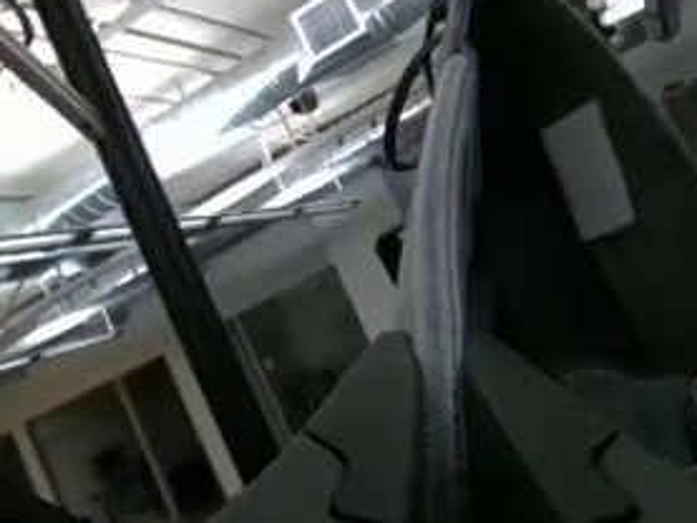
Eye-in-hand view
How far away from the viewer does the spot at pixel (262, 300) sit (feet)? Roughly is fine. Digits only.
18
Give me the range from the camera to the spot at pixel (122, 438). In feet, please. Roughly is fine. Digits only.
17
depth check: the spot at pixel (416, 353) vs the spot at pixel (172, 26), which is farther
spot at pixel (172, 26)
